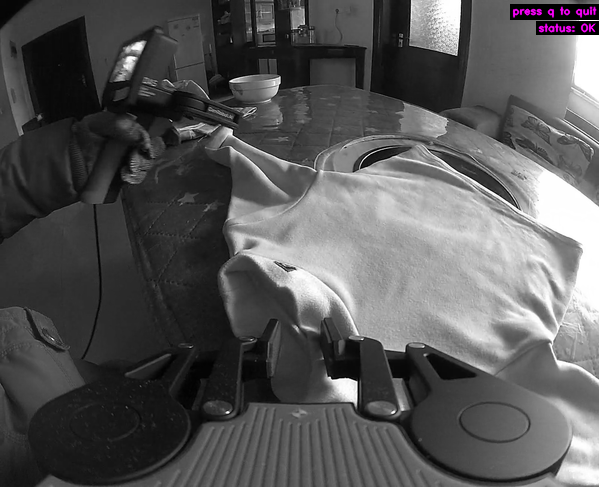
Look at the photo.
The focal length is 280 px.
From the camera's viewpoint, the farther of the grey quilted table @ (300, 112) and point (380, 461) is the grey quilted table @ (300, 112).
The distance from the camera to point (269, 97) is 614 mm.
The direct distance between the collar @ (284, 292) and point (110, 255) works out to 1493 mm.
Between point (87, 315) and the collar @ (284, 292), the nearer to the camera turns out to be the collar @ (284, 292).
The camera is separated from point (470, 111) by 1160 mm.
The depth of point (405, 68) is 1925 mm.
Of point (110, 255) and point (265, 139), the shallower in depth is point (265, 139).
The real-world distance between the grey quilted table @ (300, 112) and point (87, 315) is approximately 1226 mm.
